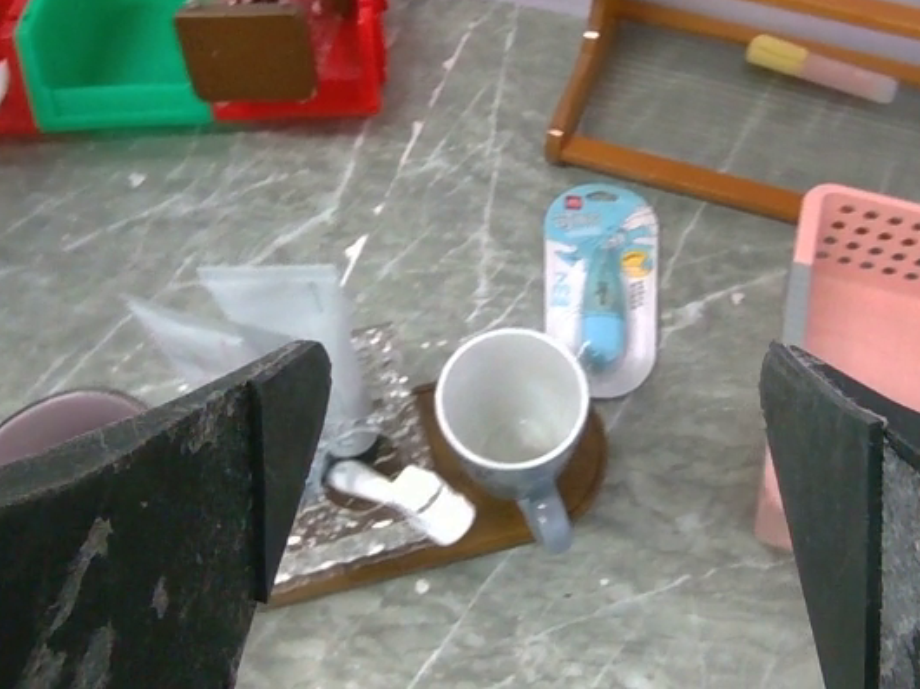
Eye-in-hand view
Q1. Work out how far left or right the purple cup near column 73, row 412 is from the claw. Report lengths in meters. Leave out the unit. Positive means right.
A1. -0.219

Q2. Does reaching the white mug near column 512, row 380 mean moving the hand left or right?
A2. left

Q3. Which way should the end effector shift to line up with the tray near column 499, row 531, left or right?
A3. left

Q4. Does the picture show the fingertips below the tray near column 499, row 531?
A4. no

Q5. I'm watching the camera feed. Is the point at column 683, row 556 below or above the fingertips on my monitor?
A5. below

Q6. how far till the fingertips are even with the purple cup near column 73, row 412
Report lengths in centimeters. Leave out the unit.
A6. 8.5

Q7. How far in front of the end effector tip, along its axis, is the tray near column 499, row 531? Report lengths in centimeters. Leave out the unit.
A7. 6.6

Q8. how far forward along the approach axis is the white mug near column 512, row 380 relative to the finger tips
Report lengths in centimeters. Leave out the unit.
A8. 11.9

